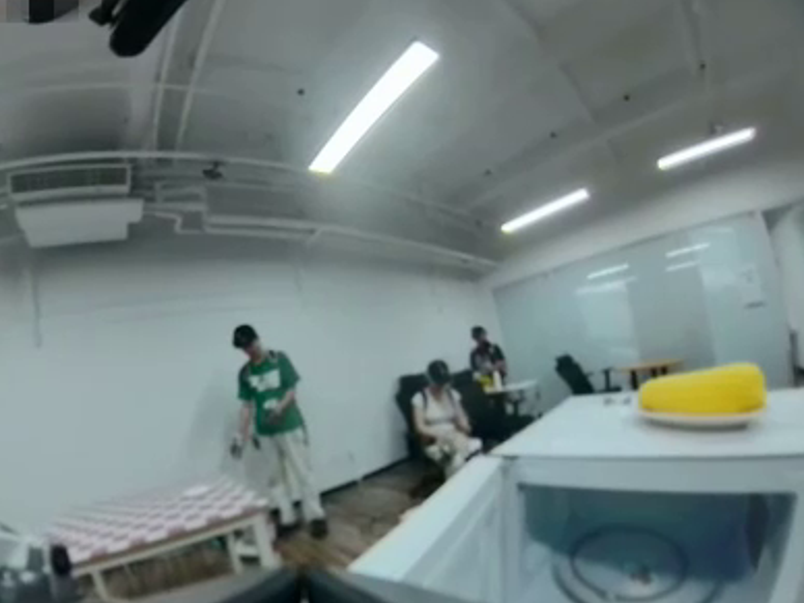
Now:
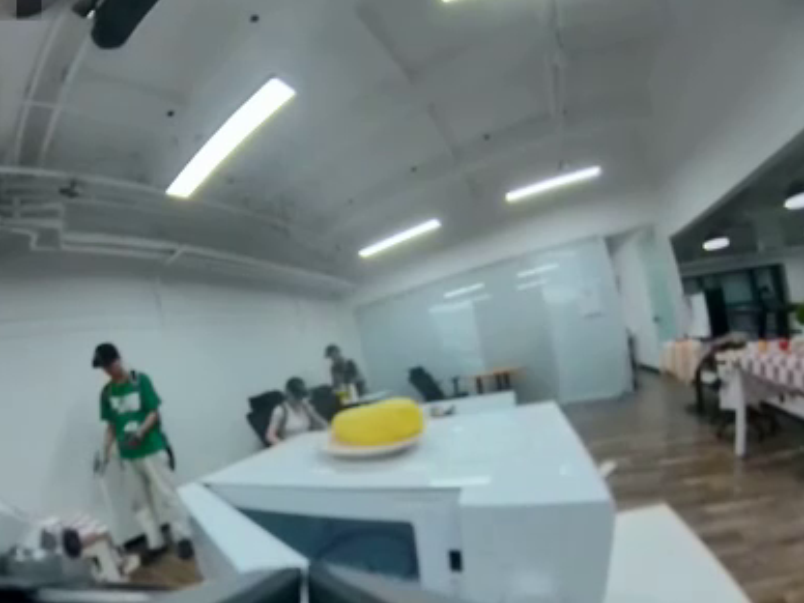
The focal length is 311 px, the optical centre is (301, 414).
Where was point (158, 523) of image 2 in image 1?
[291, 499]
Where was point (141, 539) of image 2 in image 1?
[276, 515]
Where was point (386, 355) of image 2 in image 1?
[529, 341]
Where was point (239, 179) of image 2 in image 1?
[377, 154]
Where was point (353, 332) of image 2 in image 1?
[493, 315]
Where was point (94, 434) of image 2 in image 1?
[231, 411]
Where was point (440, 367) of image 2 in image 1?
[588, 357]
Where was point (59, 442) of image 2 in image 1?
[202, 415]
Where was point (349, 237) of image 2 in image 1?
[490, 211]
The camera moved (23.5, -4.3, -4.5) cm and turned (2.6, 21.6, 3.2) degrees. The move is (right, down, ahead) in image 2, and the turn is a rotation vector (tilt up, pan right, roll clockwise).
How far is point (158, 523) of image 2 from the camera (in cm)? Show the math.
Same point in image 1: (291, 499)
Lens distortion: too large to triangulate
Depth by eye ≈ 261.3 cm
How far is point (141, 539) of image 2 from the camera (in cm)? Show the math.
Same point in image 1: (276, 515)
Lens distortion: too large to triangulate
Depth by eye ≈ 275.0 cm
